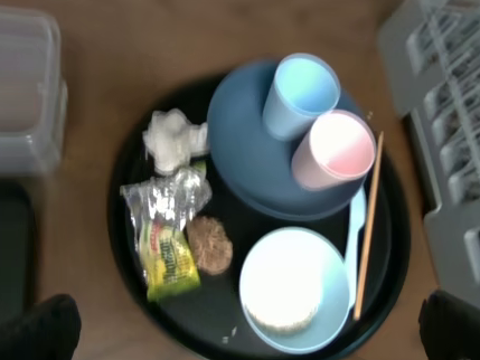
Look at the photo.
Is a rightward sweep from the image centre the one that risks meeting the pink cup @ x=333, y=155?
Yes.

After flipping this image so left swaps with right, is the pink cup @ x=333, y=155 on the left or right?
Left.

